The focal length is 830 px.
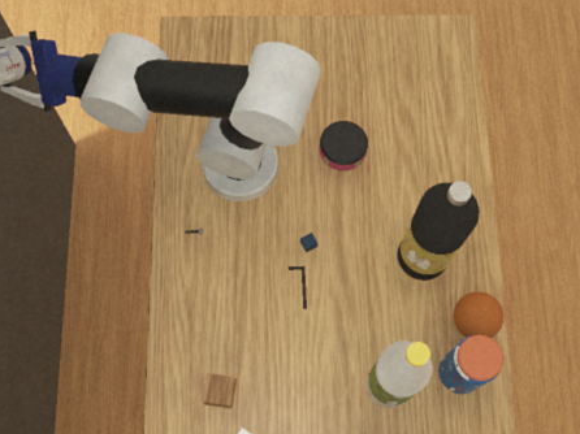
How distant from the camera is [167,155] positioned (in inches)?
58.09

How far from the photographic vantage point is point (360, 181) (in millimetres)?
1464

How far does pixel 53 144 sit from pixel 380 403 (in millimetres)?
1043

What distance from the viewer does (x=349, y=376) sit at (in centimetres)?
135.2

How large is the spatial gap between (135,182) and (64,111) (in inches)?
11.15

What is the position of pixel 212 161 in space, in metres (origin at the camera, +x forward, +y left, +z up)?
(1.328, 0.124, 0.089)

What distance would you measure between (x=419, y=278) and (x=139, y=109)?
548 mm

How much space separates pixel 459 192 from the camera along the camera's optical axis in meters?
1.13

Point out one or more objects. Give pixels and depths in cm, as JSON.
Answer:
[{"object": "bottle", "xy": [437, 230], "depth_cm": 118.1}, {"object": "jar", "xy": [471, 364], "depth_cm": 120.8}]

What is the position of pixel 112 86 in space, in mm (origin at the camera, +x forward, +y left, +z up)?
(1171, 251, 185)

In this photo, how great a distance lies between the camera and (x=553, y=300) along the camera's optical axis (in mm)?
2030

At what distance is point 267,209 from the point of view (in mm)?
1444

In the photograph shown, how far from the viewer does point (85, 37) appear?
88.74 inches

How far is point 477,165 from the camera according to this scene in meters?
1.48

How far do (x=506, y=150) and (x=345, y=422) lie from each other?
42.69 inches
